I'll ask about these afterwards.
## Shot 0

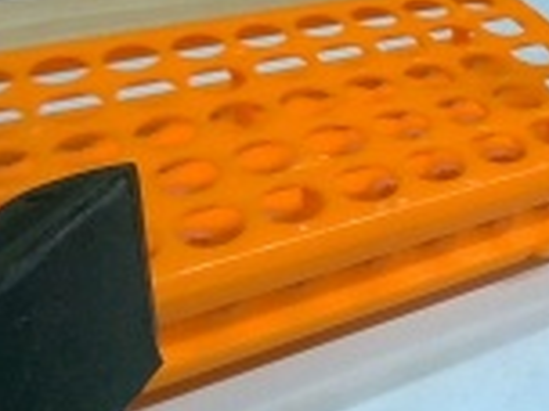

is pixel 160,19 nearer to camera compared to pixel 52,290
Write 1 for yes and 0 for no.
0
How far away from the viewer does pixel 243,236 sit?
Approx. 8.3 inches
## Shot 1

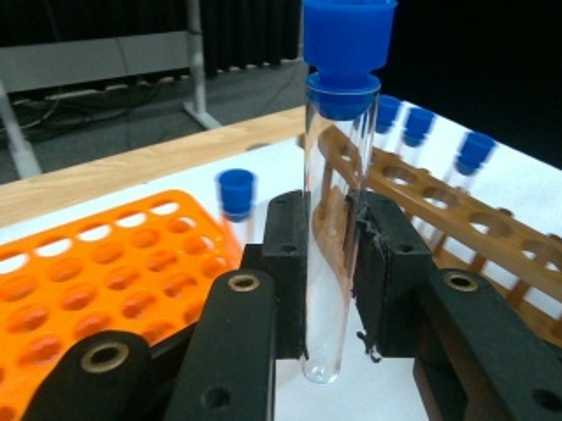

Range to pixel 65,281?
Approx. 8.1 inches
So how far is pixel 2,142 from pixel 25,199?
Approx. 61.0 inches
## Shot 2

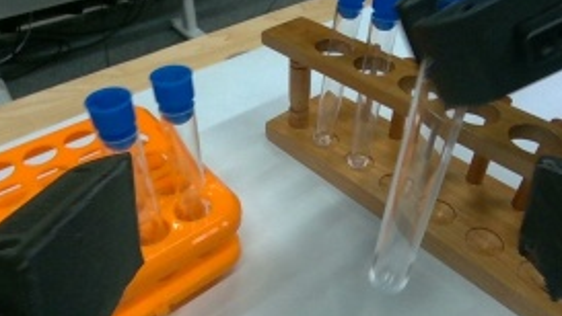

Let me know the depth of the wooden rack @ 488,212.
Approx. 10.0 inches
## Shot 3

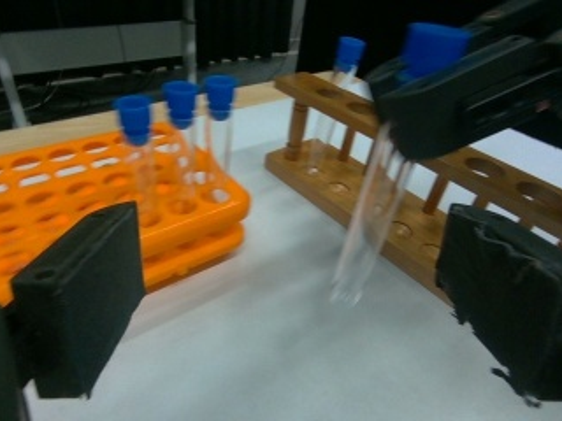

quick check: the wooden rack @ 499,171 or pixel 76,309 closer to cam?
Pixel 76,309
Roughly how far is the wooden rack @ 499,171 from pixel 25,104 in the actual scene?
Approx. 79.1 inches
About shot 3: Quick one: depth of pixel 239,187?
Approx. 9.7 inches
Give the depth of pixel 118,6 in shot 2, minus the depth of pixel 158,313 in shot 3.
74.3 inches
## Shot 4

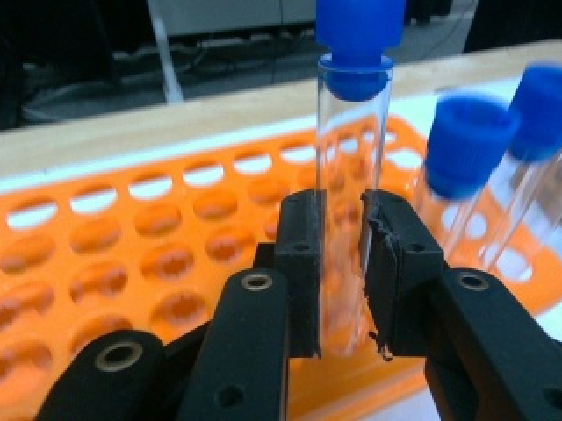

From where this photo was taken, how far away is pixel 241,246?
Approx. 5.5 inches
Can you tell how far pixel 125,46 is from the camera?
Approx. 74.7 inches
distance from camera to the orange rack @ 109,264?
Approx. 5.4 inches
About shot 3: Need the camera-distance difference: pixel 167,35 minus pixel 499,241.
Approx. 61.8 inches
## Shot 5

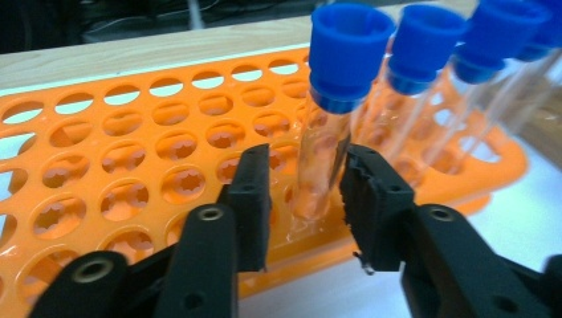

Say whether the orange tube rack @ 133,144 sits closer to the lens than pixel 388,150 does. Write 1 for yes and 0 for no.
0
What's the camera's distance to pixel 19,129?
Approx. 5.2 inches
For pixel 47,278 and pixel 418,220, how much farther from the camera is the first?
Approx. 1.2 inches
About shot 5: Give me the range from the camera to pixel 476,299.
Approx. 1.8 inches
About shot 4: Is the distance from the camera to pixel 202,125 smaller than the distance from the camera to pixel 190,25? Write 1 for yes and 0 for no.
1
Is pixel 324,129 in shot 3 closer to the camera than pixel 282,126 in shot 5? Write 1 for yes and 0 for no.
0
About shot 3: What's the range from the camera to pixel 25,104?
Approx. 66.0 inches
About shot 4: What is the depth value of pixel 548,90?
Approx. 3.0 inches
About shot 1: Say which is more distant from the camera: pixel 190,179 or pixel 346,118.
Pixel 190,179
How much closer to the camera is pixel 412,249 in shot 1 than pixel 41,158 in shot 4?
8.6 inches
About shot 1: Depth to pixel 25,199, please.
Approx. 14.2 inches
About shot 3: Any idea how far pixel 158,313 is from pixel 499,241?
Approx. 7.4 inches
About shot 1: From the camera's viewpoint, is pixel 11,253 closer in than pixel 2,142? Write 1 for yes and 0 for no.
1
